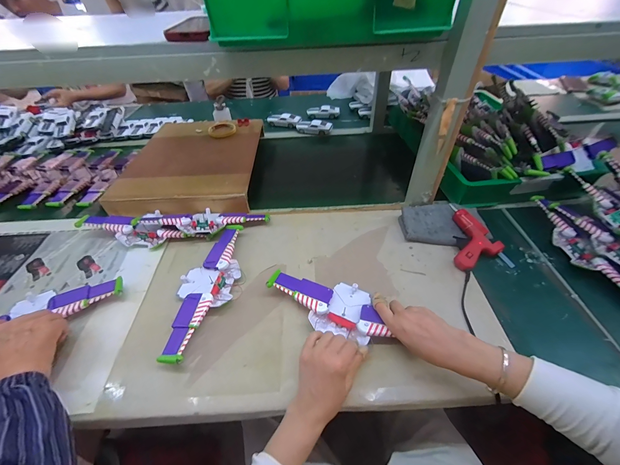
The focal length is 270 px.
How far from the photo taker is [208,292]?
48.4cm

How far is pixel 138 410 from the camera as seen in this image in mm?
380

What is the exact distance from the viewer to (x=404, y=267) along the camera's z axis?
1.790 feet

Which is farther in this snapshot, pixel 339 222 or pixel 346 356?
pixel 339 222

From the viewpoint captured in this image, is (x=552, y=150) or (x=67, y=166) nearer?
(x=552, y=150)

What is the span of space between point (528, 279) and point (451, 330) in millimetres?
284

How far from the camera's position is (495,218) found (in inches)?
24.91

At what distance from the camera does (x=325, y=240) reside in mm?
600

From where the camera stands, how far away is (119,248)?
0.609m

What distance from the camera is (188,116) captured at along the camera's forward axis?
1.293 m

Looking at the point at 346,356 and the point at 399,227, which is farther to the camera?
the point at 399,227

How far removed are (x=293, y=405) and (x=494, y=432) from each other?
49.7 centimetres

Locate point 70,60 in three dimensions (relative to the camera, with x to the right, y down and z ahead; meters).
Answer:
(-0.402, -0.288, 0.446)

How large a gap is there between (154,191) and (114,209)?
0.116 m

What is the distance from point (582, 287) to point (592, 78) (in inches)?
52.48

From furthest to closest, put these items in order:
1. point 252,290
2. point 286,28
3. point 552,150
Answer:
1. point 552,150
2. point 252,290
3. point 286,28

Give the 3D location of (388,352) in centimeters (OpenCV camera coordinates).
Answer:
(12.3, 18.9, 42.0)

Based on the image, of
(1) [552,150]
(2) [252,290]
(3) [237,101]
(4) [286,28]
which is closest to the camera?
(4) [286,28]

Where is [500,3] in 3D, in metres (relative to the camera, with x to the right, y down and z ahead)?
(0.278, -0.334, 0.388)

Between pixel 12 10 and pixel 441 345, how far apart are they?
6.238 feet

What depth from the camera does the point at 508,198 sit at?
0.650 meters

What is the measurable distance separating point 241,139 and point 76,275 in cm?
56.2

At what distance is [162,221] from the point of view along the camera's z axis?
1.925 ft
